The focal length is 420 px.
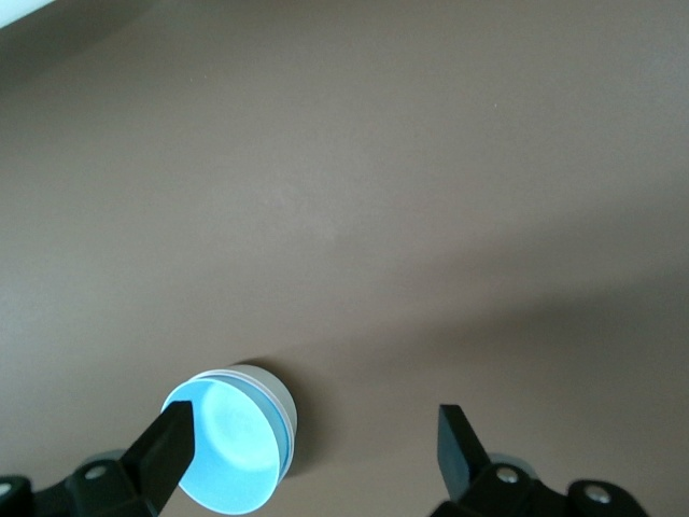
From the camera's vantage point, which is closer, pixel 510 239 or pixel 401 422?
pixel 510 239

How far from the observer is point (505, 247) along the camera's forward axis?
0.343m

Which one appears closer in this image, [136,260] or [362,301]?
[362,301]

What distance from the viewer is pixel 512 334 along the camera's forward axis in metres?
0.348

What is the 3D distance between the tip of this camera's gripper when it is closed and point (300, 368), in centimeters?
23.2

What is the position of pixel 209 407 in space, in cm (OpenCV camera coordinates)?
(-13.3, 14.2, 40.0)

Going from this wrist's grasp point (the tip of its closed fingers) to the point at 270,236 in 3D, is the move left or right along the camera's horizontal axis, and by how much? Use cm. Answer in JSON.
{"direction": "left", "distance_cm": 5.9}

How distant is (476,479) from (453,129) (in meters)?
0.294

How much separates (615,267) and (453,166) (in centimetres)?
15.0

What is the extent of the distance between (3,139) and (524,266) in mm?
528

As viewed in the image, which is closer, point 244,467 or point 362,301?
point 362,301

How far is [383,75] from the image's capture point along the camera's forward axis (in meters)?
0.349

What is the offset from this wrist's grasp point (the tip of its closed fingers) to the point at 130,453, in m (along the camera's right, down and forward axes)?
(-0.049, -0.006, -0.049)

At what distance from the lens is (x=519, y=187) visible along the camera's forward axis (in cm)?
33.6

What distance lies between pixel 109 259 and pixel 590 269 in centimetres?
44.4

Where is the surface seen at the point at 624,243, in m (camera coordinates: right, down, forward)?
(0.218, -0.013, 0.323)

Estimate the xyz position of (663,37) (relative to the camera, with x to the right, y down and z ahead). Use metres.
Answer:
(0.234, -0.165, 0.306)

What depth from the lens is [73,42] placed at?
402 millimetres

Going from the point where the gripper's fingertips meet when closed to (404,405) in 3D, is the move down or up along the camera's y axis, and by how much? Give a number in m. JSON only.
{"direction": "down", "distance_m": 0.070}

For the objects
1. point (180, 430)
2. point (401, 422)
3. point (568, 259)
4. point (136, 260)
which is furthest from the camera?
point (136, 260)

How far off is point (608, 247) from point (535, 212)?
6.2 cm

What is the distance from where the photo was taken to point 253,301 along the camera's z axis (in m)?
0.392

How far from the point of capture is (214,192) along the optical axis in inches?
15.34

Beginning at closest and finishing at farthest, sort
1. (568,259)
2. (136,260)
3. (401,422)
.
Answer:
(568,259)
(401,422)
(136,260)

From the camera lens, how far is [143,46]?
0.389m

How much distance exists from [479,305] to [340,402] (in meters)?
0.154

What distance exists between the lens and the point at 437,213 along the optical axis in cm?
35.1
